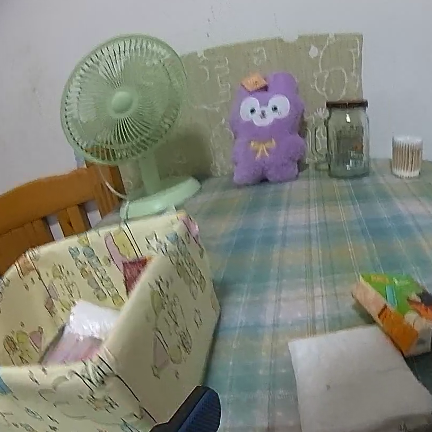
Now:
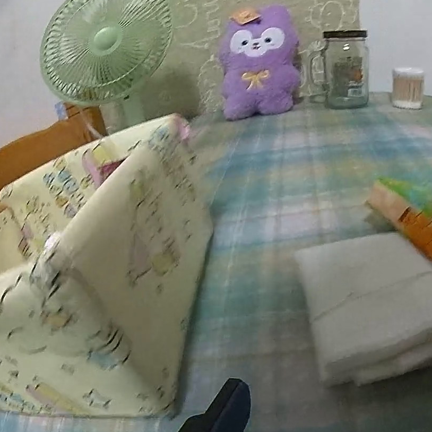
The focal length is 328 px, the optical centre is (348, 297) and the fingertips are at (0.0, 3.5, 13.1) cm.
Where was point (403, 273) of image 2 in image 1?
[374, 367]
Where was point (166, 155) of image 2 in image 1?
[180, 257]
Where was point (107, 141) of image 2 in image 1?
[127, 232]
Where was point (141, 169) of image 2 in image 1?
[161, 277]
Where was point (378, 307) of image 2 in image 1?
[351, 397]
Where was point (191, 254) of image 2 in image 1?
[201, 339]
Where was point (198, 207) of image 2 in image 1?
[207, 296]
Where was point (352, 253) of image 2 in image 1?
[336, 345]
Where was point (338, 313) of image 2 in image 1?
[320, 398]
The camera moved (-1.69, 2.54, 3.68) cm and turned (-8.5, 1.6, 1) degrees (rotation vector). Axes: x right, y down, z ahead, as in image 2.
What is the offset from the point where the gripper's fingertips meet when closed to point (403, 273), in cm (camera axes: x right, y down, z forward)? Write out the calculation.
In image 1: (374, 367)
Lens distortion: small
Corrected for the turn = (374, 367) rotated by (8.5, -1.6, -1) degrees = (365, 317)
Parallax in y = 317 − 273 = 44 px
Pixels from centre = 317 − 297 = 20 px
Depth = (focal length × move down − pixels from centre × move ahead) / parallax = (328 × 2.54 − 20 × 3.68) / 44 = (833.12 − 73.6) / 44 = 759.52 / 44 = 17.3 cm
Right of the camera = (x − centre x) × depth / focal length = (403 − 348) × 17.3 / 328 = 2.9 cm
Down from the camera = (y − centre y) × depth / focal length = (273 − 297) × 17.3 / 328 = -1.3 cm
From the fingertips = (right, down, depth) − fingertips = (2.9, -1.3, 17.3) − (0.0, 3.5, 13.1) = (2.9, -4.8, 4.2) cm
Between the fingers? no
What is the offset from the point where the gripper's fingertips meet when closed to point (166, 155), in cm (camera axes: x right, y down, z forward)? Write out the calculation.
In image 1: (180, 257)
Lens distortion: too large to triangulate
Depth ≈ 14.5 cm
Right of the camera ≈ -9.8 cm
Down from the camera ≈ -7.7 cm
From the fingertips = (right, down, depth) − fingertips = (-9.8, -7.7, 14.5) − (0.0, 3.5, 13.1) = (-9.8, -11.2, 1.4) cm
Between the fingers? no
